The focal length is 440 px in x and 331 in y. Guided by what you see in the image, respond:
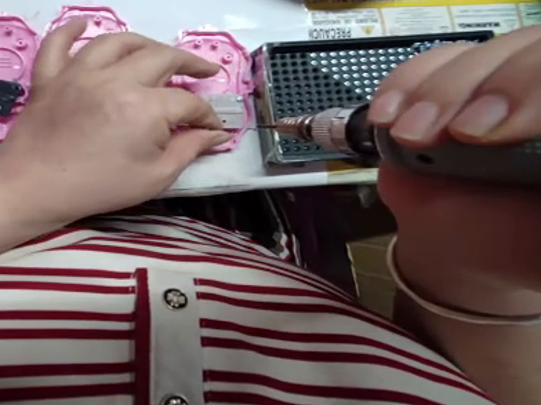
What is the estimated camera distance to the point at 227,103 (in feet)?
0.82

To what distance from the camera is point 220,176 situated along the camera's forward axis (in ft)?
0.88

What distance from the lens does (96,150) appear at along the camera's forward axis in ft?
0.54

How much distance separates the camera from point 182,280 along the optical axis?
0.20 metres

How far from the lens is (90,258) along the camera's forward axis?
18.3 centimetres

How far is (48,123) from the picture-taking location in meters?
0.17

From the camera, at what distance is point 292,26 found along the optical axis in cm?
26.5
